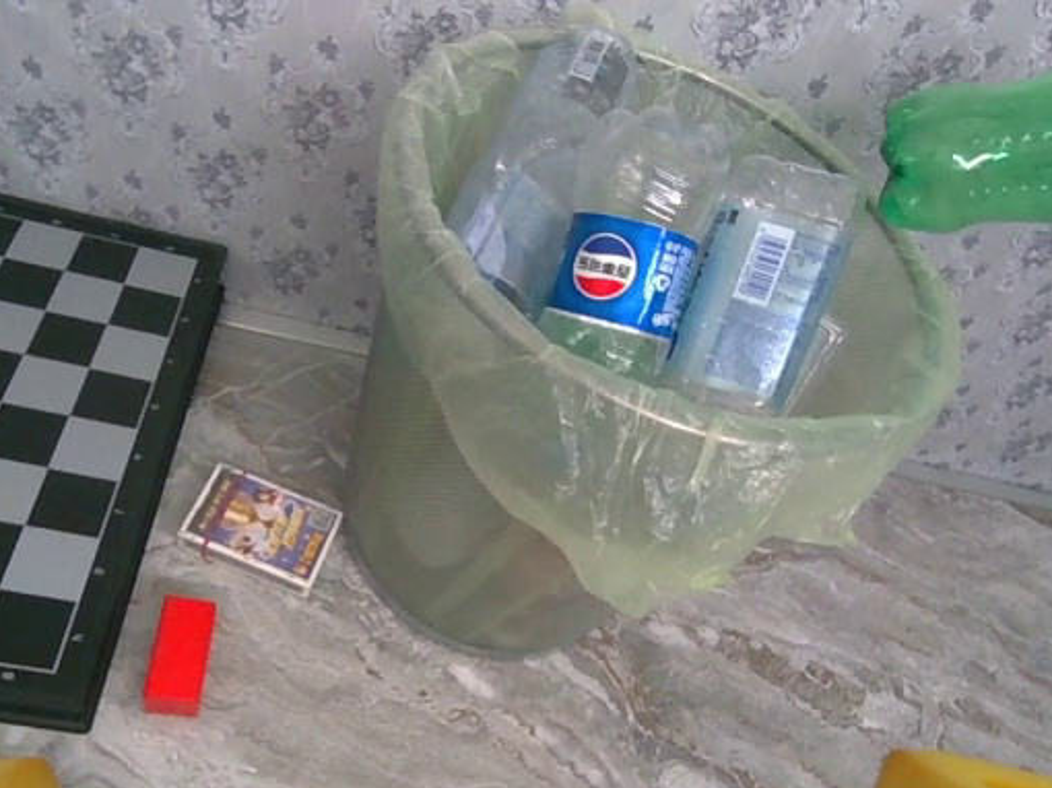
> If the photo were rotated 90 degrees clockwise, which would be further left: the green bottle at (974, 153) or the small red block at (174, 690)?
the small red block
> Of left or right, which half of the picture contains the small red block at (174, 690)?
left
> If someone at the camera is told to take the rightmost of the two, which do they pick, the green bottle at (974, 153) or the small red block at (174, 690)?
the green bottle
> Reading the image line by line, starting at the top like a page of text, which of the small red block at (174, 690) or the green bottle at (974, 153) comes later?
the small red block
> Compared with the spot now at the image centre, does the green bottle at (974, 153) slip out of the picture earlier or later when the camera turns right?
later
